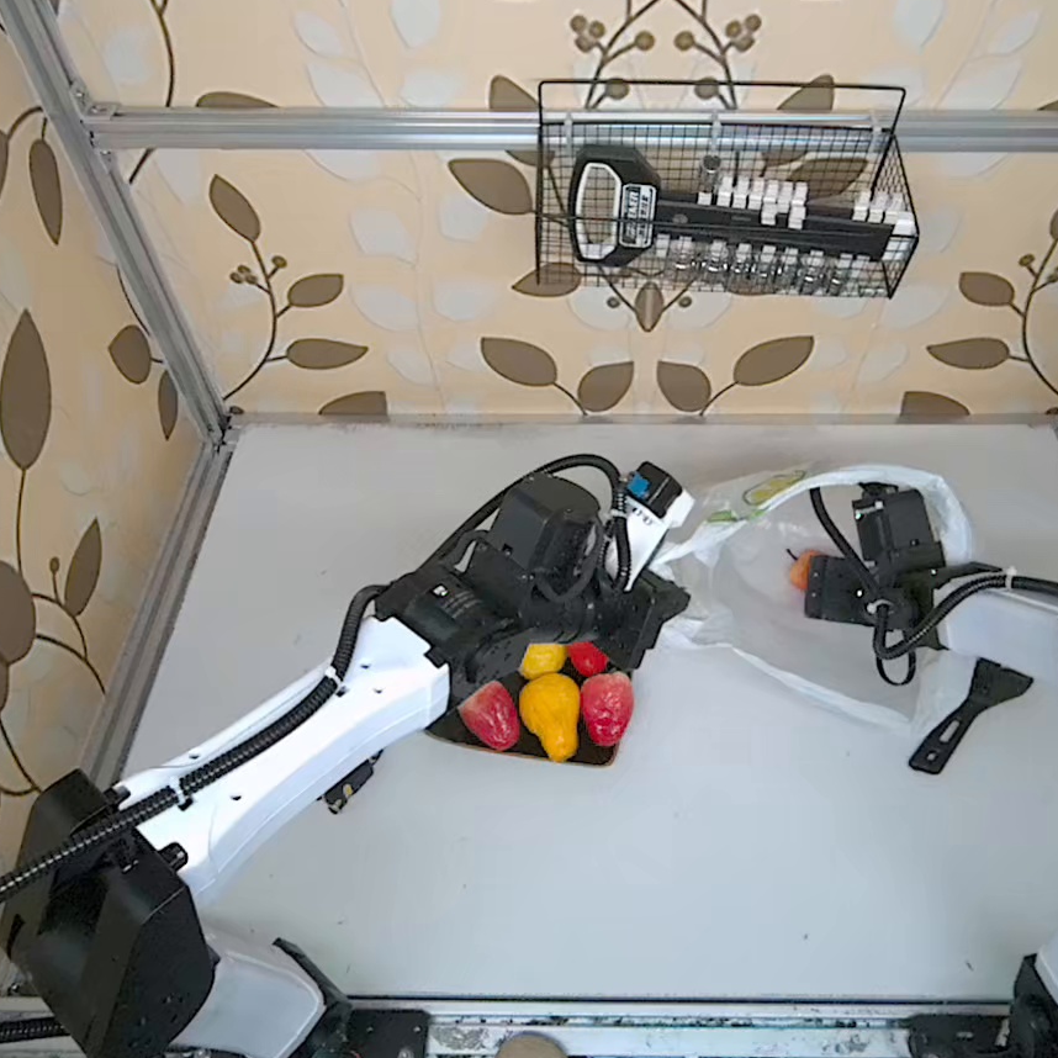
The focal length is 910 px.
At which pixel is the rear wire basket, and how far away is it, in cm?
(622, 204), 85.0 cm
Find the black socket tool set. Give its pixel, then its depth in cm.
(768, 231), 83.8 cm
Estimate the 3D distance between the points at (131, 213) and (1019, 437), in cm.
113.6
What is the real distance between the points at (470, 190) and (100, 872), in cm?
76.9
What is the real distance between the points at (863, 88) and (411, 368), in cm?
63.6
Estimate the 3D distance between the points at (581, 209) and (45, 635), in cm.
68.3
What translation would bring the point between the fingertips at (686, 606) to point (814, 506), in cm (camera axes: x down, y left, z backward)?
-8.5, -12.2, -5.5
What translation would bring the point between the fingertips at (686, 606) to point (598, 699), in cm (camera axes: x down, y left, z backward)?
10.9, 7.3, -14.5
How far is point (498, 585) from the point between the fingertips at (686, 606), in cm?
22.2
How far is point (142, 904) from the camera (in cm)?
40.4
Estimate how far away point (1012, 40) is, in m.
0.88
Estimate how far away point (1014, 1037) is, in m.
0.69
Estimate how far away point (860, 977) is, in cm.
80.0
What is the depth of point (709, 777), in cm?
90.9
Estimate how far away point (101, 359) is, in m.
1.03
